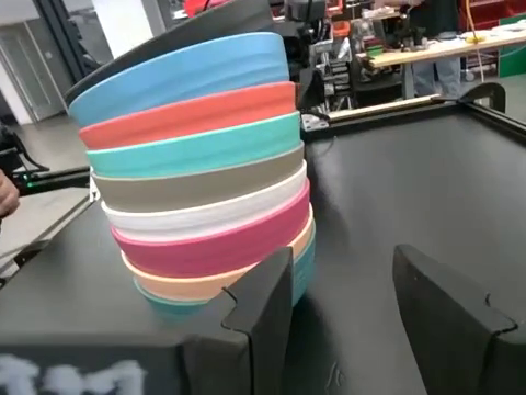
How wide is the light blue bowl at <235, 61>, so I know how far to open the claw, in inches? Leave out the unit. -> 0.9
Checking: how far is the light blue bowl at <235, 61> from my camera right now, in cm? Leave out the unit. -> 18.5
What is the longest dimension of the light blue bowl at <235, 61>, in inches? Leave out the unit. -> 4.7
